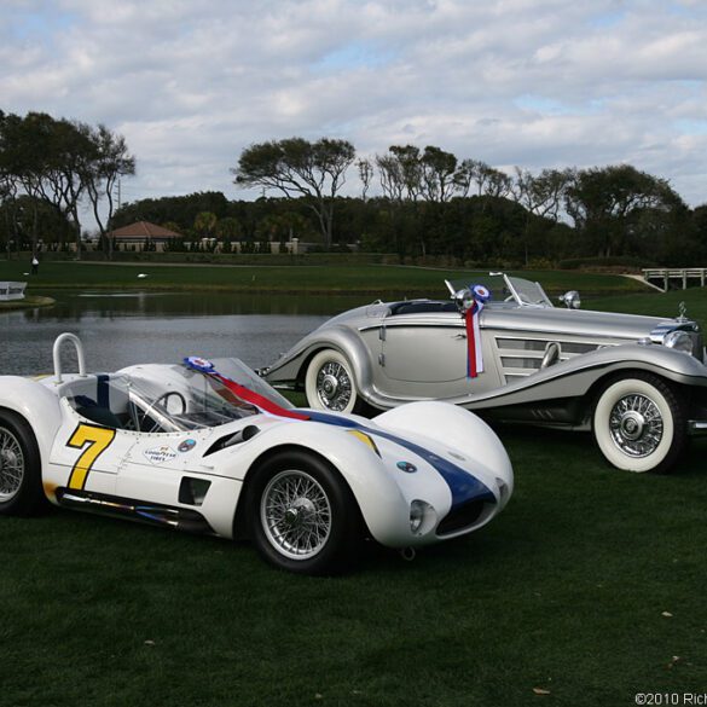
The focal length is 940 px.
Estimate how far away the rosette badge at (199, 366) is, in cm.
634.0
